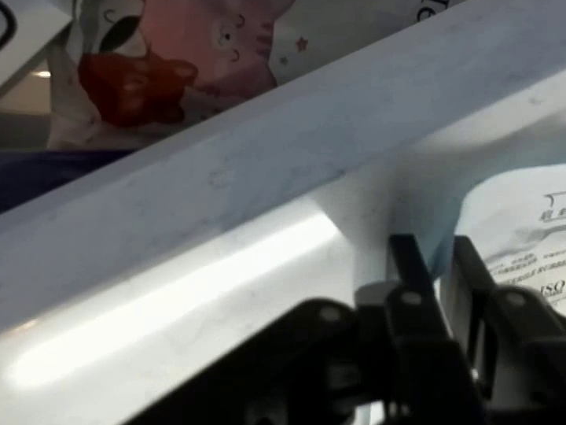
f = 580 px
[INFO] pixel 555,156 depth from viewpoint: 0.174 meters
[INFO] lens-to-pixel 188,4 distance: 0.224 meters
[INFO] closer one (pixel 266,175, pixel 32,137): pixel 266,175
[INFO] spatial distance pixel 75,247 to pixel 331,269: 0.071 meters
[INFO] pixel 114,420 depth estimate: 0.181 meters
